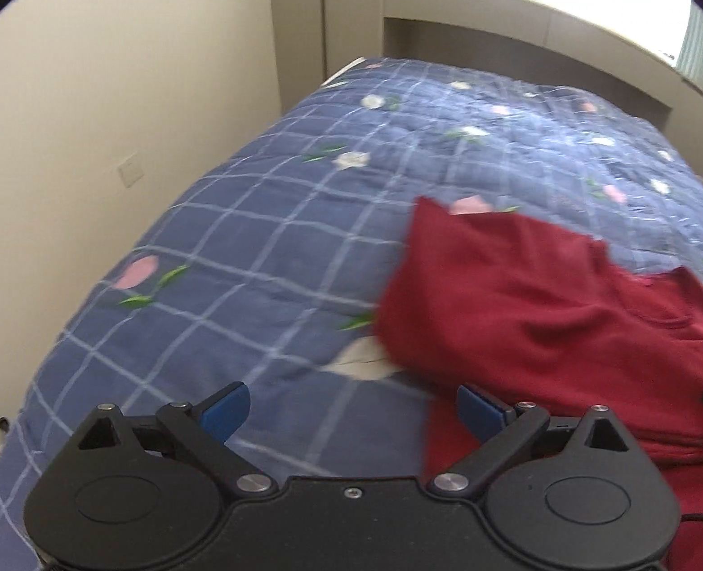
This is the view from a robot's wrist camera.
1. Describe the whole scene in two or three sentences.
A bed with a blue cover, patterned with pale lines and white and pink flowers, stands beside a plain light-coloured wall. A red garment is bunched and folded on the right side of the bed. A black gripper with blue pads on its two fingers is open along the bottom of the view.
2. How far apart, point to point, are the spot at (398, 399) and the point located at (102, 130)?
approximately 44.6 inches
3. Estimate the distance between the camera and the spot at (398, 399).
approximately 8.3 inches
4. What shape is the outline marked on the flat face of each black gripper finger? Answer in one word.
Oval
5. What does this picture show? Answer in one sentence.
A red garment lies partly folded on a bed with a blue patterned cover, with a black gripper in the foreground.
6. Who is nearer to the camera, the spot at (541, 129) or the spot at (393, 28)?
the spot at (541, 129)
7. Could you check which is nearer to the camera, the spot at (245, 457) or the point located at (102, 130)?
the spot at (245, 457)
